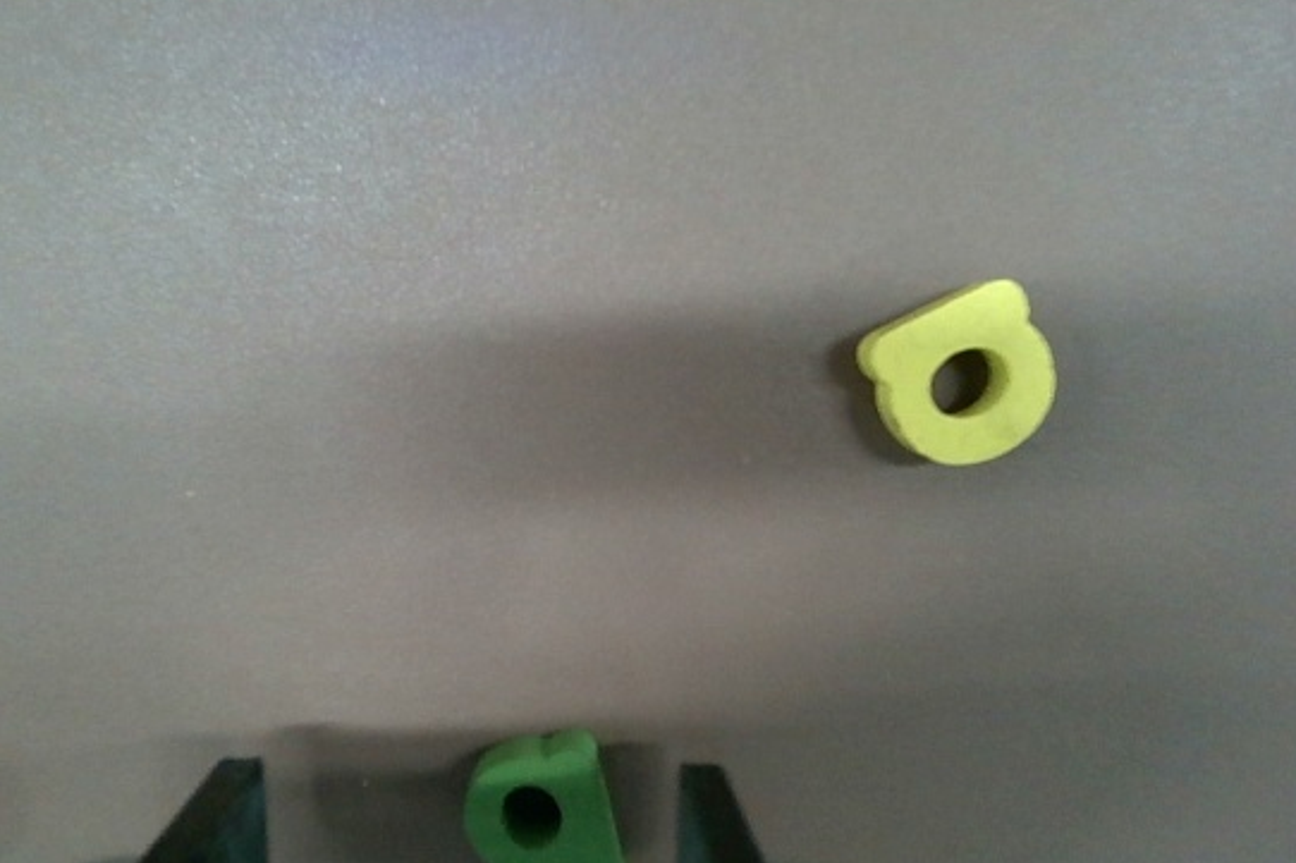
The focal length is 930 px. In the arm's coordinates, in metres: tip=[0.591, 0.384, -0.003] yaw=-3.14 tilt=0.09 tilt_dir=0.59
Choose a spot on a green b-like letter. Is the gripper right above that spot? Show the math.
Green b-like letter: pixel (536, 802)
Spot straight below the gripper: (478, 801)
Error right in the image ≈ 0.010 m
Error up in the image ≈ 0.000 m
Image right, in the arm's axes = (cos(yaw), sin(yaw)) = (cos(-3.14), sin(-3.14)) = (-1.000, -0.002)
Image up, in the arm's axes = (-sin(yaw), cos(yaw)) = (0.002, -1.000)
Move = error right × image right + error up × image up = 0.010 × (-1.000, -0.002) + 0.000 × (0.002, -1.000) = (-0.010, 0.000) m
Goal = tip + move = (0.591, 0.384) + (-0.010, 0.000) = (0.581, 0.384) m
Length of the move = √((-0.010)² + 0.000²) = 0.010 m
Lined up (within 0.02 m)? 0.010 < 0.02, so yes
